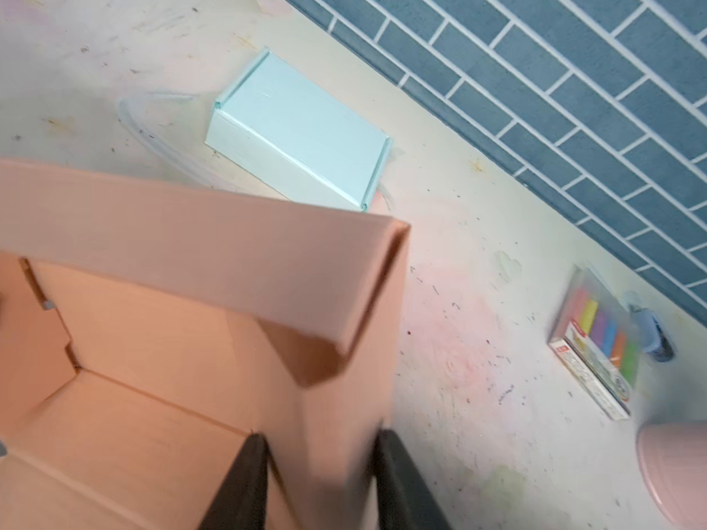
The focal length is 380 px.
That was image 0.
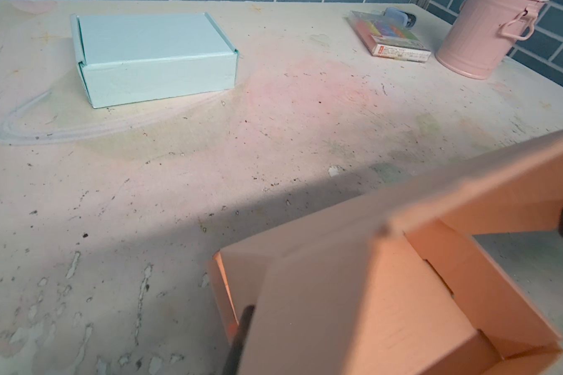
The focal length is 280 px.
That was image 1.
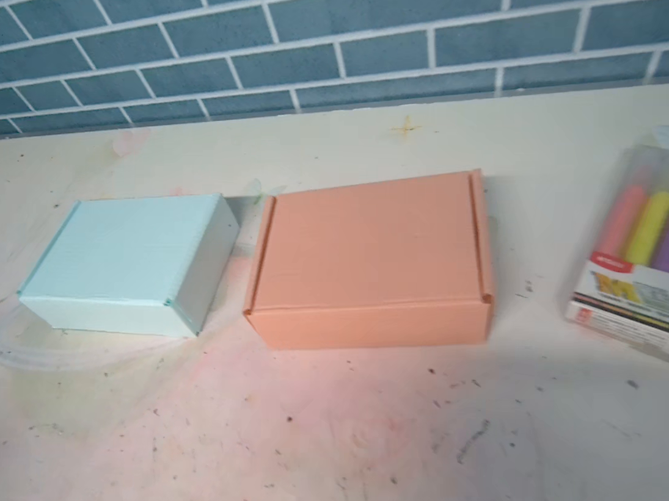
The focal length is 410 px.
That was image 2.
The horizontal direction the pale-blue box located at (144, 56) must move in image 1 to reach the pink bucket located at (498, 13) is right.
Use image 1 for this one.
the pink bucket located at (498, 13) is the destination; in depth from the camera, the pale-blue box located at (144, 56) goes farther
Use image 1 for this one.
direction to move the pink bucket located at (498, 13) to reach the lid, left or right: left
